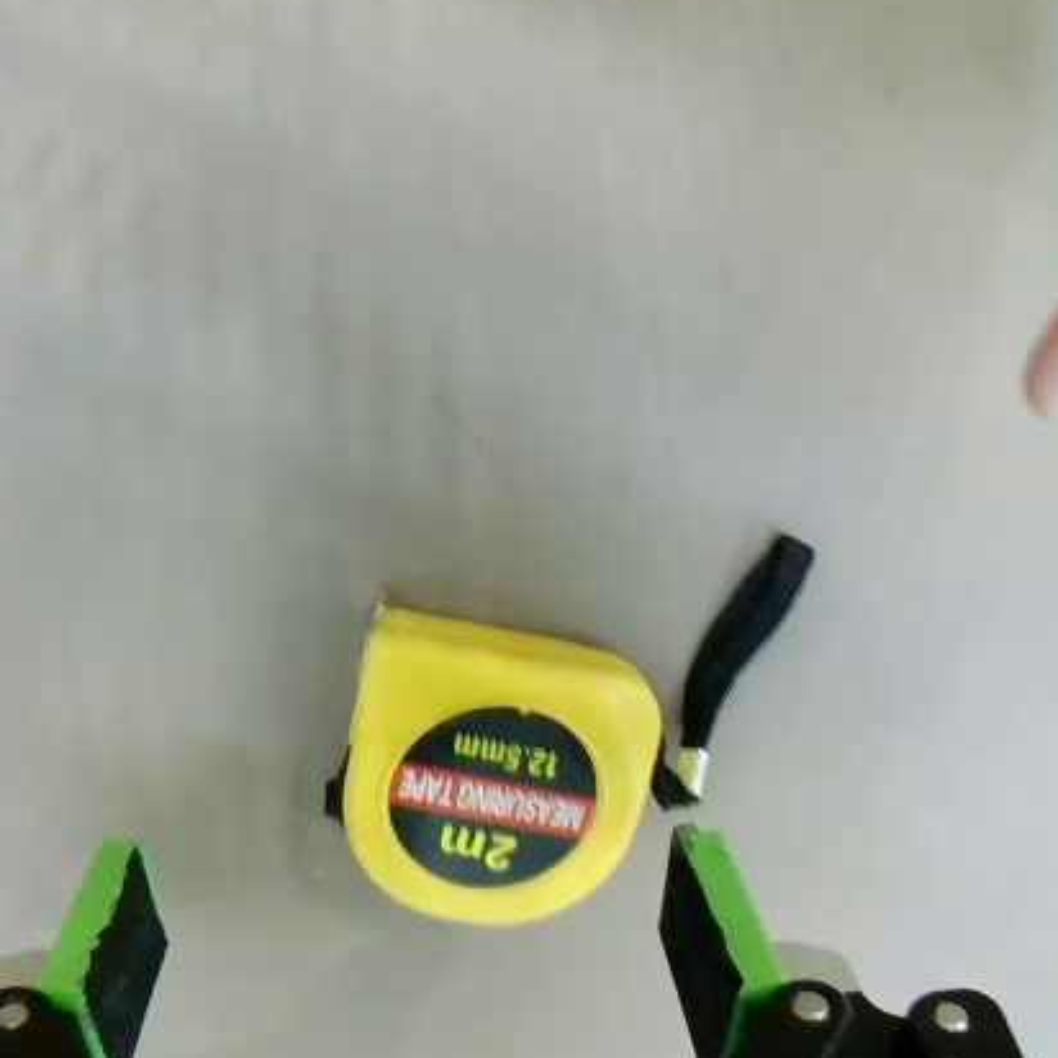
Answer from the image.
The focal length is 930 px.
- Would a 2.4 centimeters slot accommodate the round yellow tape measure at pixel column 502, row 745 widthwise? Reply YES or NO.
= NO
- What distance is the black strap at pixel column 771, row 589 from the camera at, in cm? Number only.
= 18.0
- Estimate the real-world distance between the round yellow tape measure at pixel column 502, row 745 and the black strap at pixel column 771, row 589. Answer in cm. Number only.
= 6.3
